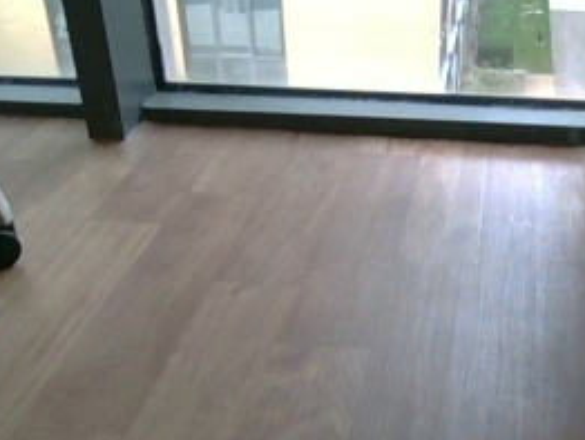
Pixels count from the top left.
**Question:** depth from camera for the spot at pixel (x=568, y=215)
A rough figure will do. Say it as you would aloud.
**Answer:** forty-six inches

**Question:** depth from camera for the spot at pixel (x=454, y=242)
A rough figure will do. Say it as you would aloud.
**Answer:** forty-four inches

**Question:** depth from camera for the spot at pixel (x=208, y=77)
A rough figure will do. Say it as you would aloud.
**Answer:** sixty-five inches

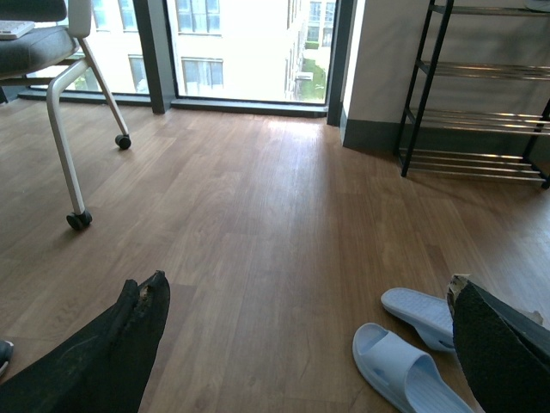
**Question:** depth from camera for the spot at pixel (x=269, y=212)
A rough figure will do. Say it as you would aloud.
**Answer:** forty inches

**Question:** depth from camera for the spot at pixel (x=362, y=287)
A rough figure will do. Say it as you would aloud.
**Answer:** thirty inches

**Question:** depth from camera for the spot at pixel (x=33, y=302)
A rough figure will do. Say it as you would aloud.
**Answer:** twenty-eight inches

